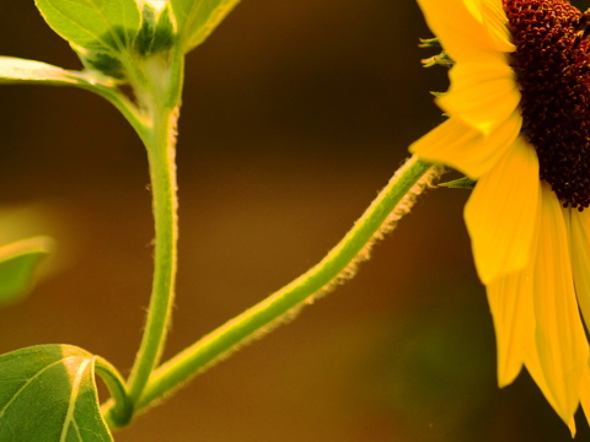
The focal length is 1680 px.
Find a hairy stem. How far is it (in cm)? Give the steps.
Position in the image: (296, 289)
Edge pixels: (135, 409), (440, 170)
Size in the image = √((440 - 135)² + (409 - 170)²) = 387 px
Physical size ≈ 5.3 cm
Depth = focal length · physical size / size in the image = 1680 · 5.3 / 387 = 23.0 cm
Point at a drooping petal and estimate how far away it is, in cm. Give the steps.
Position in the image: (556, 311)
Edge pixels: (546, 188), (566, 416)
Size in the image = √((566 - 546)² + (416 - 188)²) = 229 px
Physical size ≈ 3.4 cm
Depth = focal length · physical size / size in the image = 1680 · 3.4 / 229 = 24.9 cm
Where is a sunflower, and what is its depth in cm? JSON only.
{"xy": [535, 146], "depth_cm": 25.4}
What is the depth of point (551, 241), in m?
0.259
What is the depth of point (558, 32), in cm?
26.8
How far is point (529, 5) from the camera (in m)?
0.272
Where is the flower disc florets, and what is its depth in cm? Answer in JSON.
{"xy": [568, 92], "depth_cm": 26.1}
